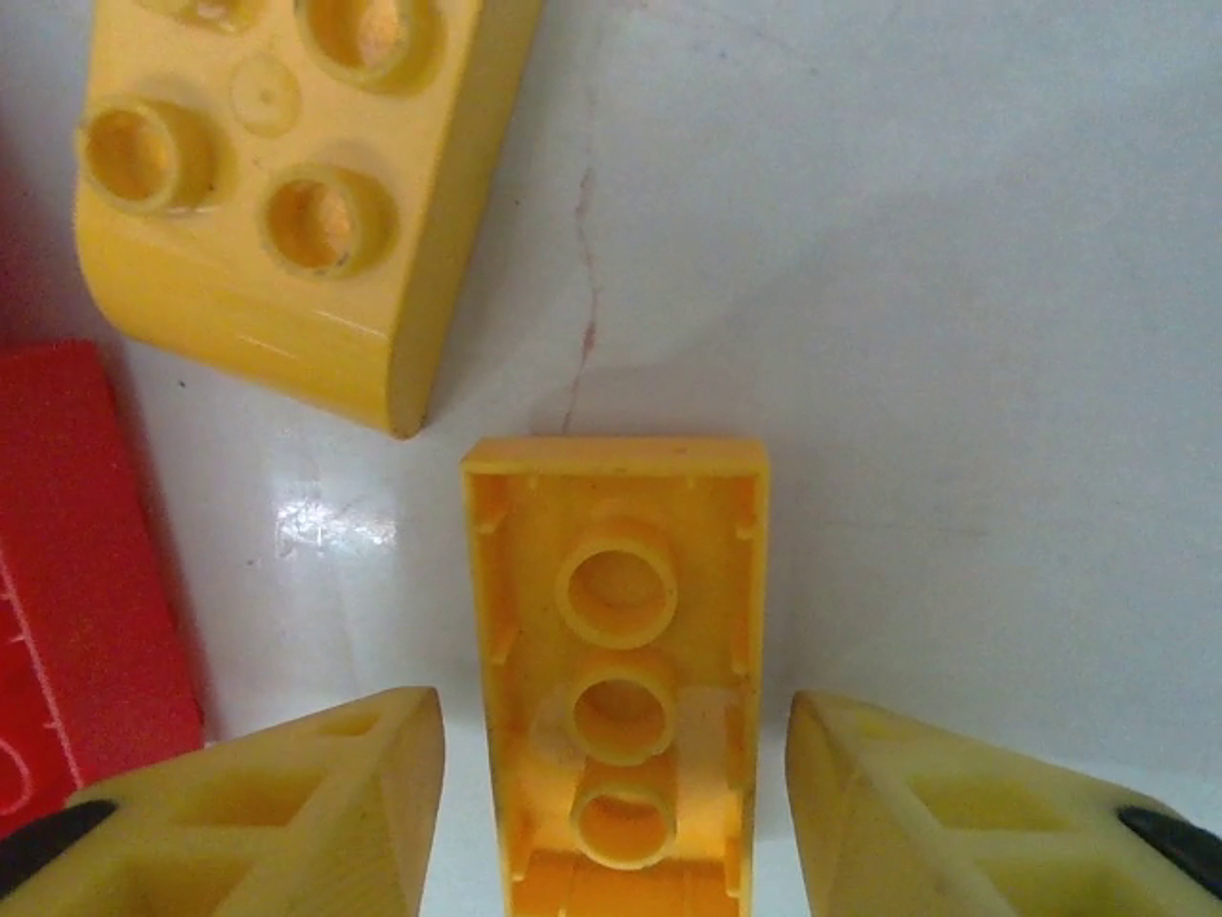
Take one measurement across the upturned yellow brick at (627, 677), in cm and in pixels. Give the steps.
Real span ~ 3.1 cm
Edges: (484, 677), (760, 677)
Apparent span = 760 - 484 = 276 px
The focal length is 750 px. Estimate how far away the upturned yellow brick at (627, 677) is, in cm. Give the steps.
Depth = focal length * real span / apparent span = 750 * 3.1 / 276 = 8.4 cm
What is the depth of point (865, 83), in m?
0.074
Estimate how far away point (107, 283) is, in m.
0.070
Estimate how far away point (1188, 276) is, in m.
0.076
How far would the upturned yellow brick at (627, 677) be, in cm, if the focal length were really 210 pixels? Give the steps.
Depth = focal length * real span / apparent span = 210 * 3.1 / 276 = 2.4 cm
